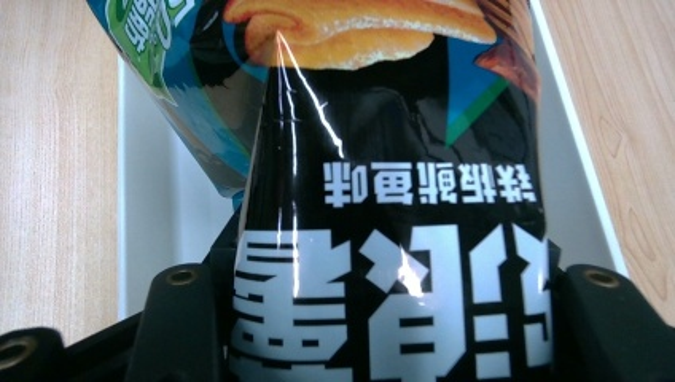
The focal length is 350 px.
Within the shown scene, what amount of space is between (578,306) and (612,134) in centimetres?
24.9

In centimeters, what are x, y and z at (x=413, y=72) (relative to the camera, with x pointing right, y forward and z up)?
(1.4, 6.5, 2.2)

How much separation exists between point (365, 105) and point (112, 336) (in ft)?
0.227

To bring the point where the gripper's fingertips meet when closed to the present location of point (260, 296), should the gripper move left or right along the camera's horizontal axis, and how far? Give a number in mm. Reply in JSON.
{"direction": "left", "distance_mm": 23}

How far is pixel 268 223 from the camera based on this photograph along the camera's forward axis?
63mm

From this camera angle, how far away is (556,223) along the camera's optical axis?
0.159 metres

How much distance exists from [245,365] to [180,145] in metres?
0.170

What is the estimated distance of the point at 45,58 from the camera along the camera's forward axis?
0.673ft

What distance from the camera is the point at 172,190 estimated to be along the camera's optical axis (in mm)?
196

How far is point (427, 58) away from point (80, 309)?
204 millimetres

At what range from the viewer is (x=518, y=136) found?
0.066 metres

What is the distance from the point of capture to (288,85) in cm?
6.2

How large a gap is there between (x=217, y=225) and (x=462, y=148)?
0.531 ft

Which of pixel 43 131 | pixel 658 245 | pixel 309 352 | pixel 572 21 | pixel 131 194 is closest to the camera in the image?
pixel 309 352

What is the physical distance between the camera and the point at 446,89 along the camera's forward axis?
65 millimetres

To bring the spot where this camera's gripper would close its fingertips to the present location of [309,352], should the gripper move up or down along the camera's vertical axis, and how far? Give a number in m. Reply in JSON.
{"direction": "down", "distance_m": 0.022}

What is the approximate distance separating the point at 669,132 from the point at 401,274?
31.2cm

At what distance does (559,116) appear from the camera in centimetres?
15.2

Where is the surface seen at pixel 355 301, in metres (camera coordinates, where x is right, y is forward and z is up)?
(0.003, 0.061, -0.020)

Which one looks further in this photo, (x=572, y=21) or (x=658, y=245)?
(x=572, y=21)

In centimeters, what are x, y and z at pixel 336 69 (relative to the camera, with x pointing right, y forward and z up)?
(0.0, 6.3, 2.2)

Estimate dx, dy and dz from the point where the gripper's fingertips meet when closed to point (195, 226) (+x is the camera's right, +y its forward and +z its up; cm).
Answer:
(-8.8, 8.1, -1.4)

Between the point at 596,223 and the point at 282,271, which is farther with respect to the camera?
the point at 596,223

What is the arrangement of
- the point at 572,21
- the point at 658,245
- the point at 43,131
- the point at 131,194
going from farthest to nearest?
the point at 572,21 > the point at 658,245 > the point at 43,131 > the point at 131,194

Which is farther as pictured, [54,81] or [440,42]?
[54,81]

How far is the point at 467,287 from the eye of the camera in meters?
0.063

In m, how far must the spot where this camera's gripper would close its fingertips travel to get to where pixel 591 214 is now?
0.101
